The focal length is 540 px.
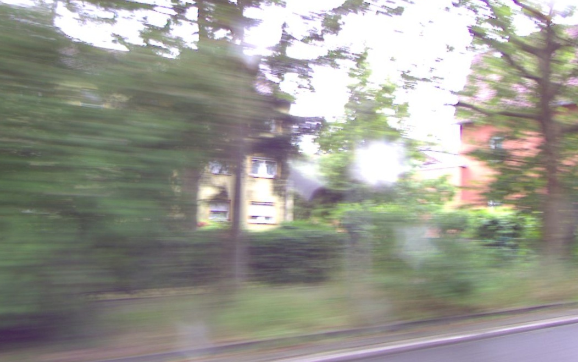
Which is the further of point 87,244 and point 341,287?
point 341,287

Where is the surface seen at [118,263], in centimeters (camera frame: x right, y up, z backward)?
(-176, -82, -537)

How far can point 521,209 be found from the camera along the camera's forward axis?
13134mm

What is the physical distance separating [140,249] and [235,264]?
1.88 metres

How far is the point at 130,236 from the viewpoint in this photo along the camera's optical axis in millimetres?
5436

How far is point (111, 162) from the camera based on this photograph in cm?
441

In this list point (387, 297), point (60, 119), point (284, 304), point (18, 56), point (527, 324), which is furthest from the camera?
point (527, 324)

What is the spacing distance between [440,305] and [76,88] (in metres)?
5.77

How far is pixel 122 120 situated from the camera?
15.6ft

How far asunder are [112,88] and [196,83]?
0.87 m

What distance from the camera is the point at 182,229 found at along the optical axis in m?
5.77

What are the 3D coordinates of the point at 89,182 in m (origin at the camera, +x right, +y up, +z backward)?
(-1.60, -0.01, -4.18)

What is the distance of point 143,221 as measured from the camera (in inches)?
199

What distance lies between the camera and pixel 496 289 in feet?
30.1

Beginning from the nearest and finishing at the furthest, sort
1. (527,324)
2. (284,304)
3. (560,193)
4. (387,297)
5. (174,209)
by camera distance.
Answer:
(174,209) < (284,304) < (387,297) < (527,324) < (560,193)

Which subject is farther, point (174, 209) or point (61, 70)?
point (174, 209)

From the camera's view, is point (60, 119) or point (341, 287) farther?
point (341, 287)

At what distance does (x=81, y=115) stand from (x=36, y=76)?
1.60 feet

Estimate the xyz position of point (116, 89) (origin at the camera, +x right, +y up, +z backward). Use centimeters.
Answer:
(-179, 92, -547)

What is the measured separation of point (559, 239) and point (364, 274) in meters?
6.48

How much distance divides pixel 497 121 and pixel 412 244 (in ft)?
23.3

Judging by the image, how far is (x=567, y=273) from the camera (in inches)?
407

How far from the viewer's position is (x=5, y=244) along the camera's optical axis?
392 centimetres
